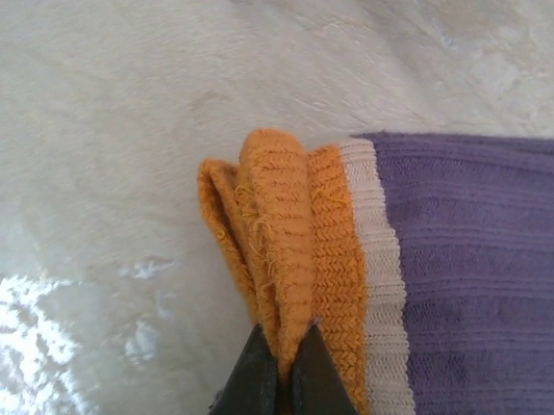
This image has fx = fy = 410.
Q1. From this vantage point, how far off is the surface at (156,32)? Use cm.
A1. approximately 12.2 cm

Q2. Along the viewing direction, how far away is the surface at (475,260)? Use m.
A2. approximately 0.115 m

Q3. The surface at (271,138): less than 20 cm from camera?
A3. yes

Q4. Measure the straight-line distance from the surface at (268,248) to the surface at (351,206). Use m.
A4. approximately 0.038 m

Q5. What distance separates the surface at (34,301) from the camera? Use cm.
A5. approximately 9.6 cm

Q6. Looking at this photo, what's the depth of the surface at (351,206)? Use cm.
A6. approximately 11.0 cm

